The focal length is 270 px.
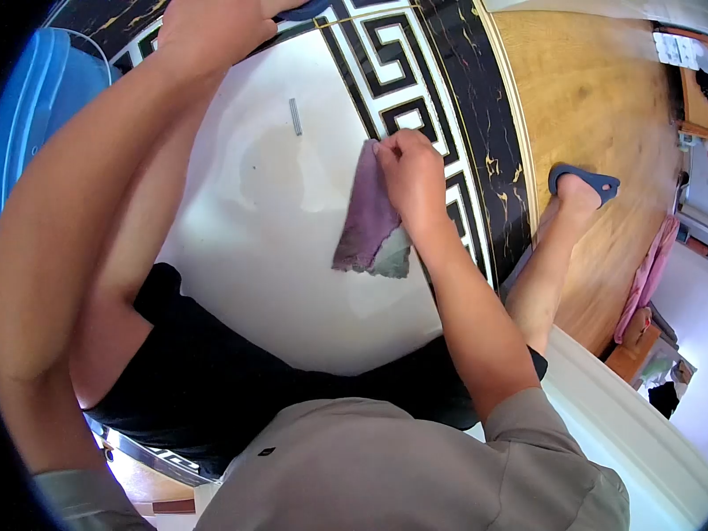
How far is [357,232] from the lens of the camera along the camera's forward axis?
376mm

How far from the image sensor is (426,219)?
0.937 feet

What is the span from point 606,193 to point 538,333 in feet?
1.30

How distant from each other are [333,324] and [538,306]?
1.265ft

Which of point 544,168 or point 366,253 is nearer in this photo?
point 366,253

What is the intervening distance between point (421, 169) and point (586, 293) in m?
1.08

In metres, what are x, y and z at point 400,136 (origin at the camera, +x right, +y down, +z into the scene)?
(0.052, -0.151, 0.290)

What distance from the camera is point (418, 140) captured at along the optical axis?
28.3 cm

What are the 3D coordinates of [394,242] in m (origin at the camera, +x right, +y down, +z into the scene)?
(0.059, -0.034, 0.396)

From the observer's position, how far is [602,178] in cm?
42.5

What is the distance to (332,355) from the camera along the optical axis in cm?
44.1

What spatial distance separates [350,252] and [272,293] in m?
0.13

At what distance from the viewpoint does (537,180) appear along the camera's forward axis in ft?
1.53

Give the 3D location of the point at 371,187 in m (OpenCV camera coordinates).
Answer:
(0.022, -0.104, 0.356)

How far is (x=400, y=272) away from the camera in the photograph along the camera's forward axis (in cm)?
43.2

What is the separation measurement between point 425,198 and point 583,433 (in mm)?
612

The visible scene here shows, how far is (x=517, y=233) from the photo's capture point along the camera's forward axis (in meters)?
0.49

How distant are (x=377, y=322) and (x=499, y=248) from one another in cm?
28.6

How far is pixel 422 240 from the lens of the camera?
0.956ft
